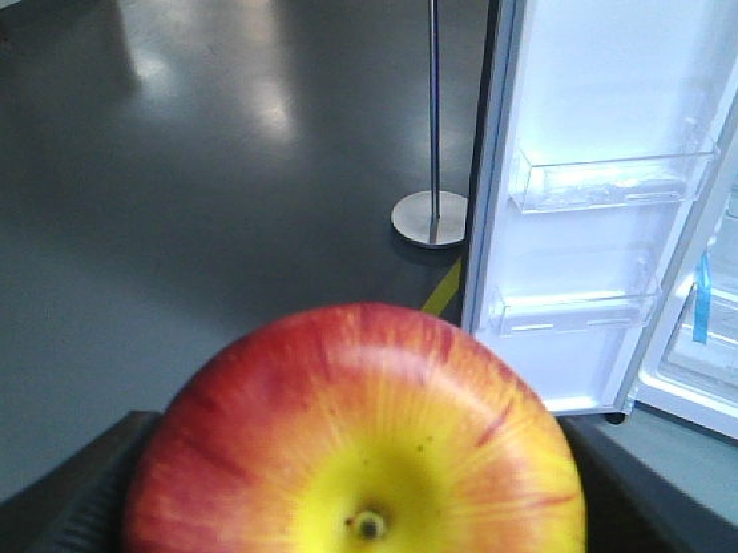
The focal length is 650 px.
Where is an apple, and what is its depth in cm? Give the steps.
Pixel: (354, 475)
Endpoints: (137, 470), (576, 470)
Size in pixels = 576 - 137 = 439 px
Actual size ≈ 6.4 cm
Depth = focal length * actual size / size in pixels = 650 * 6.4 / 439 = 9.5 cm
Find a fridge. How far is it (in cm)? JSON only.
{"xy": [625, 275], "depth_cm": 115.0}
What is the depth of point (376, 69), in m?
2.838
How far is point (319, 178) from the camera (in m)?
2.254
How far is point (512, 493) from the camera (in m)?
0.093
